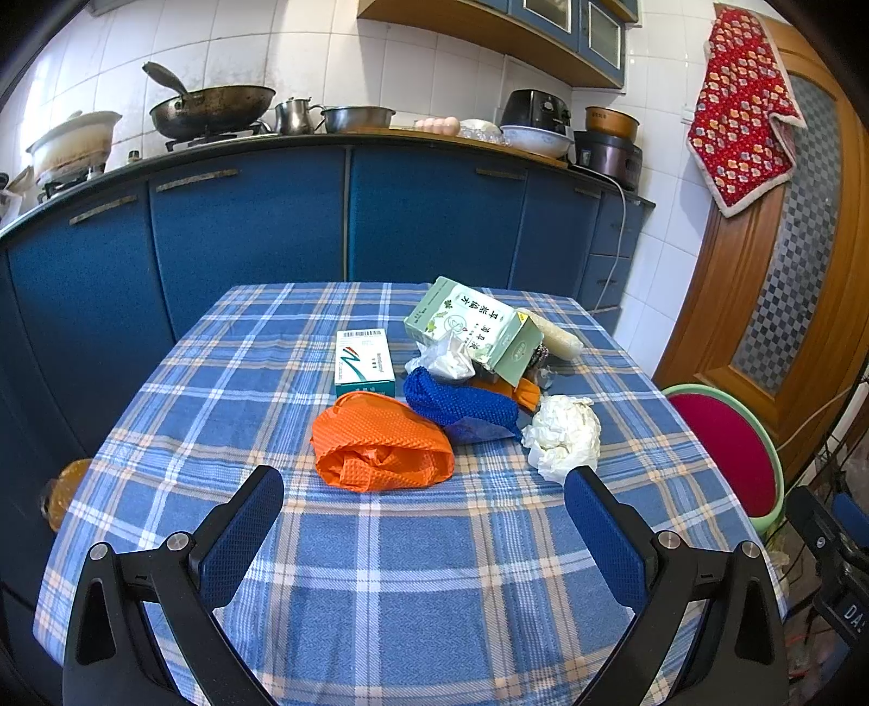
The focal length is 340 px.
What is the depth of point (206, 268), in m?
0.50
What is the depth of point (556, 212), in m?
0.85
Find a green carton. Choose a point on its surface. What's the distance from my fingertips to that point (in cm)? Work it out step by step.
Where the fingertips would meet: pixel (426, 458), depth ≈ 13.1 cm
Green carton: pixel (502, 339), depth ≈ 25.3 cm
Ahead = object depth - fingertip depth = 25.3 - 13.1 = 12.2 cm
Right of the fingertips ≈ 5.8 cm
Down from the fingertips ≈ -5.9 cm
Straight-line distance = √(ahead² + right² + down²) = √(12.2² + 5.8² + (-5.9)²) = 14.7 cm
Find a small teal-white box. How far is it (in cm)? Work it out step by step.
Position in the image: (363, 364)
Opposite edges: (335, 362), (391, 362)
Apparent size = 391 - 335 = 56 px
Actual size ≈ 4.9 cm
Distance from the camera = focal length · actual size / apparent size = 340 · 4.9 / 56 = 29.8 cm
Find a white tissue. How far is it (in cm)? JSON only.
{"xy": [562, 437], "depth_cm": 20.5}
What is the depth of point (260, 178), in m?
0.46
